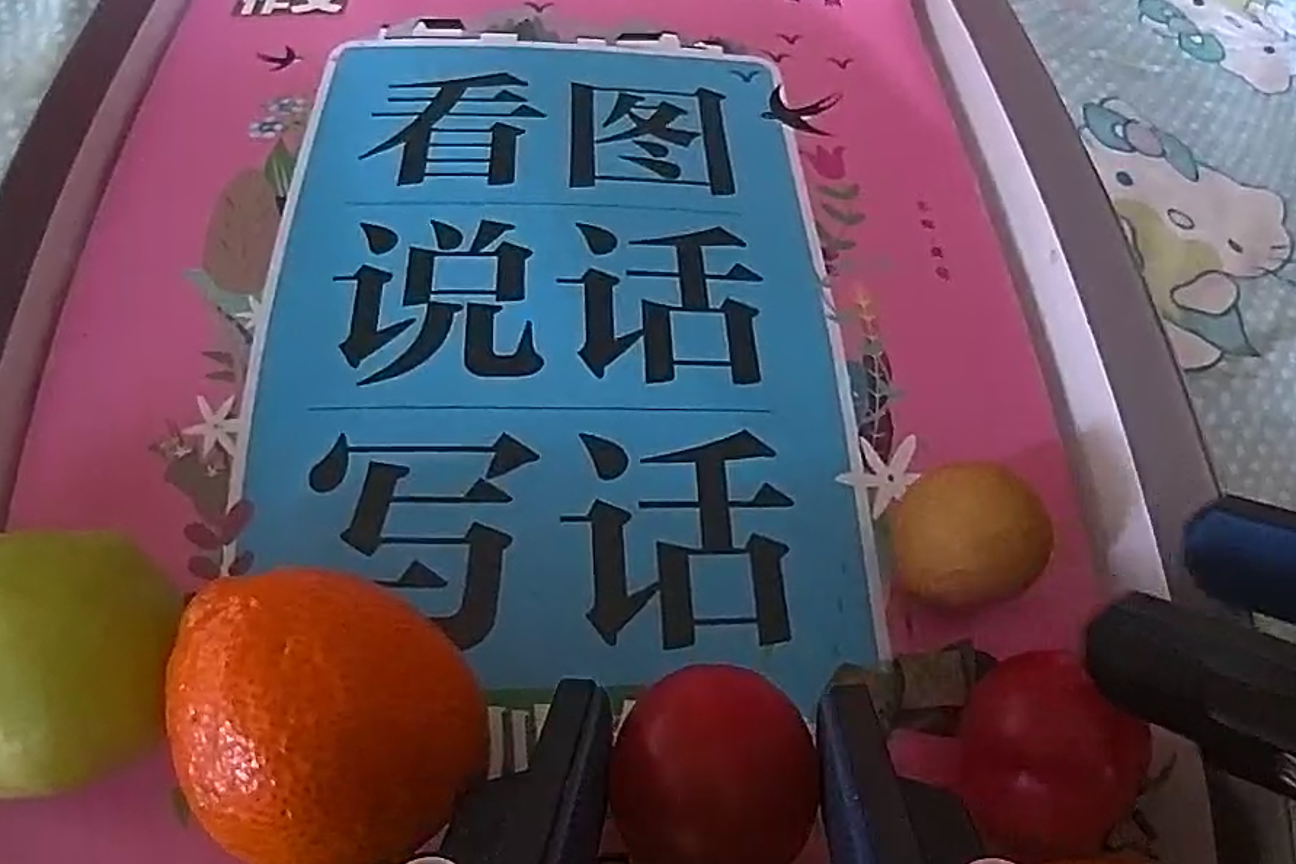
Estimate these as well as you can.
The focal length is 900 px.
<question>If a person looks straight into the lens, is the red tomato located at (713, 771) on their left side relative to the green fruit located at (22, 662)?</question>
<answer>Yes</answer>
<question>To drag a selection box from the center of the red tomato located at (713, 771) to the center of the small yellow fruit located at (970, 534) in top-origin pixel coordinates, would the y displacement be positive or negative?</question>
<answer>Negative</answer>
